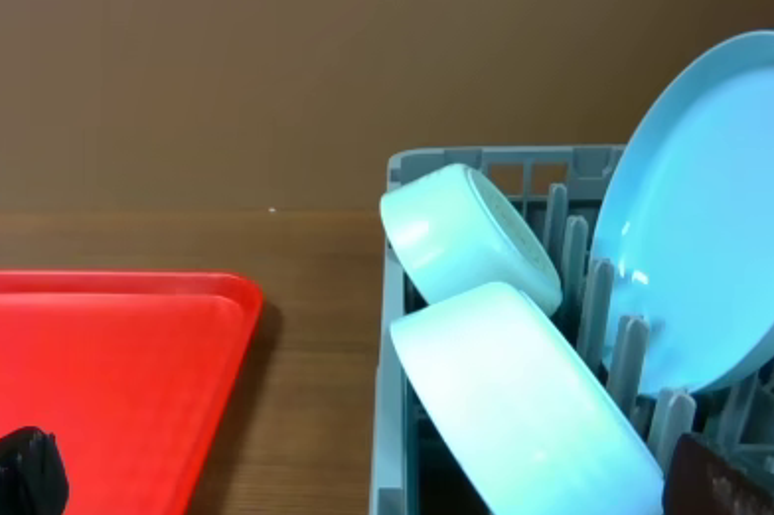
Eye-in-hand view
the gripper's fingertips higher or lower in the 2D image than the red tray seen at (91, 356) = lower
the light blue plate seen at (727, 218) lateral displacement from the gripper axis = right by 18.9 centimetres
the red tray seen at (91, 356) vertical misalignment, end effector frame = down by 18.5 centimetres
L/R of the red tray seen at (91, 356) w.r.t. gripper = left
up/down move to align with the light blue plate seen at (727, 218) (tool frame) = down by 6.1 centimetres
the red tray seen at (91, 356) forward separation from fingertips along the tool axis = 28.1 centimetres
